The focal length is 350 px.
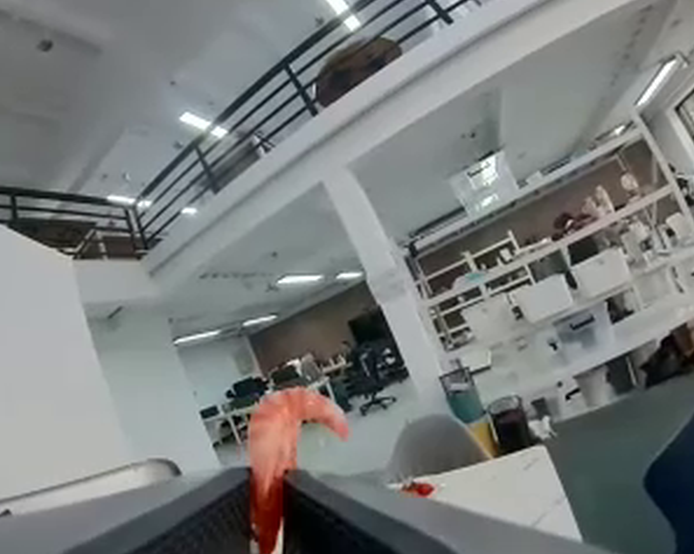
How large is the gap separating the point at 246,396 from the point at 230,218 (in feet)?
15.185

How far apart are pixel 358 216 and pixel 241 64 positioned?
376.5cm

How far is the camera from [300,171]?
2.814m

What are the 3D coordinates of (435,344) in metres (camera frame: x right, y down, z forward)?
(0.644, 0.477, 2.519)

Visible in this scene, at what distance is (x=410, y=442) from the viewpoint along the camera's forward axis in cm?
121.9

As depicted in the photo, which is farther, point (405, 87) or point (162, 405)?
point (162, 405)

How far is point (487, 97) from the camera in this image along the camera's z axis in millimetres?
2994

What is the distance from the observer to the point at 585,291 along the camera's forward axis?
2.179 meters

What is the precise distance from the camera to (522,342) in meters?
2.594

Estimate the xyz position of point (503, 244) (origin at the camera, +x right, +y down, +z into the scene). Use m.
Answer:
(2.922, -0.622, 6.530)

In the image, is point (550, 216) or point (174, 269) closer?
point (174, 269)

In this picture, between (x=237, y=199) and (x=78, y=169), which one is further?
(x=78, y=169)

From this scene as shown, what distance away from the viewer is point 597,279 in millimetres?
2106

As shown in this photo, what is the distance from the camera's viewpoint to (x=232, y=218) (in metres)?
3.074

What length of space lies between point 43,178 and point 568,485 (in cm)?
721.3

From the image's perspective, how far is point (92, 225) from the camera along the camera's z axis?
3.399 meters

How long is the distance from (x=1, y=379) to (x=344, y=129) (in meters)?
2.638

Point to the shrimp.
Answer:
(281, 442)
